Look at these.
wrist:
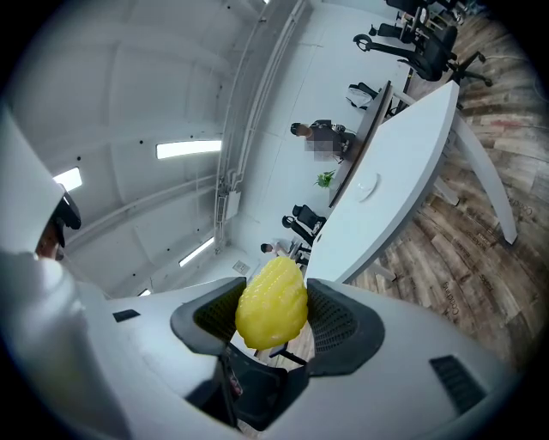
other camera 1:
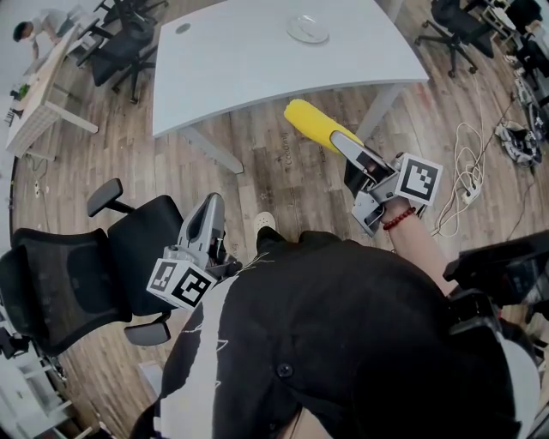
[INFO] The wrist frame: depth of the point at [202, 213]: 3.80m
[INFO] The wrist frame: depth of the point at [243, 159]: 3.14m
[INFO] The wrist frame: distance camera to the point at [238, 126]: 3.03m
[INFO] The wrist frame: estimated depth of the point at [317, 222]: 2.94m
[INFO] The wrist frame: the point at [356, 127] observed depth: 2.18m
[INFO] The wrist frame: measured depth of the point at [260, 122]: 2.98m
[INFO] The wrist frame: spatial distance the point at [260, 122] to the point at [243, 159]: 1.11m
